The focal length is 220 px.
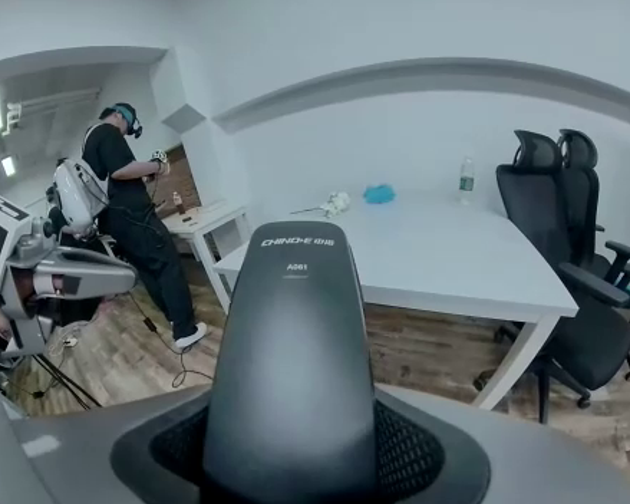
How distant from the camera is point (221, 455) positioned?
53mm

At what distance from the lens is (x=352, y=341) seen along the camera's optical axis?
8.5cm

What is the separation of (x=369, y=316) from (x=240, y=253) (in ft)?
3.18

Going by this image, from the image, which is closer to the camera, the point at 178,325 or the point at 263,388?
the point at 263,388

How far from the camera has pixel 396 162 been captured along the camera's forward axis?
1.31m

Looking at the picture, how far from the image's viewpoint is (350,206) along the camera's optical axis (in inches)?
42.72

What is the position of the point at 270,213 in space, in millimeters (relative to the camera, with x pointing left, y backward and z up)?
(378, -1843, 338)

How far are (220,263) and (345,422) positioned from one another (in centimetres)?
70.5

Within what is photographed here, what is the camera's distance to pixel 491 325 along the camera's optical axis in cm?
111.5

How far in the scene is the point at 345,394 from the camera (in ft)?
0.24

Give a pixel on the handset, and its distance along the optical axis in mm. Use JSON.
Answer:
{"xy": [294, 336], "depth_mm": 81}

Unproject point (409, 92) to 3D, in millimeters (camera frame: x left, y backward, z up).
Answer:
(-560, -1111, 944)

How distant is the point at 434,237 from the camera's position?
25.14 inches

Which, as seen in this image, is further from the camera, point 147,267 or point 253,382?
point 147,267

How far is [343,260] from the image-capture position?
0.11m

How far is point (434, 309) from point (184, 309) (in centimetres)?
144.0

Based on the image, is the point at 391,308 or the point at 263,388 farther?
the point at 391,308

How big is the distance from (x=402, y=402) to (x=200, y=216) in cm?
173.8
